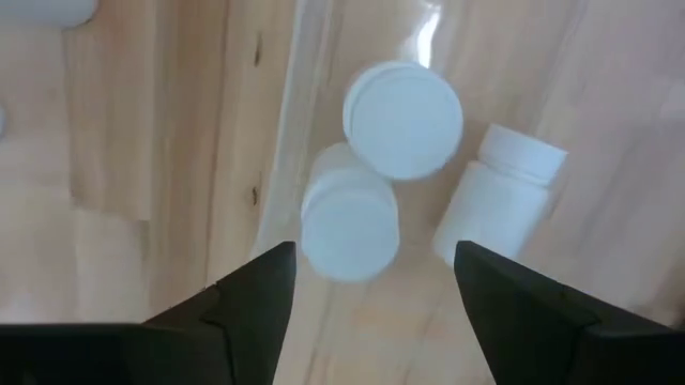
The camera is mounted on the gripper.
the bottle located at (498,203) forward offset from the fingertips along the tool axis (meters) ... 0.05
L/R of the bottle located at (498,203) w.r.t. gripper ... right
